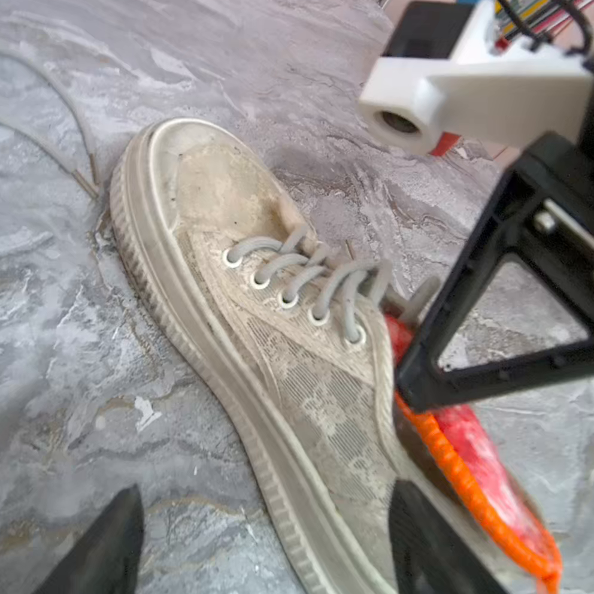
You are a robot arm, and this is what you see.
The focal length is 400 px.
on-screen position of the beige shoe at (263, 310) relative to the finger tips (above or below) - Above.
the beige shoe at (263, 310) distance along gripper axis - 78 millimeters.
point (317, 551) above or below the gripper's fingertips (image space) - Below.
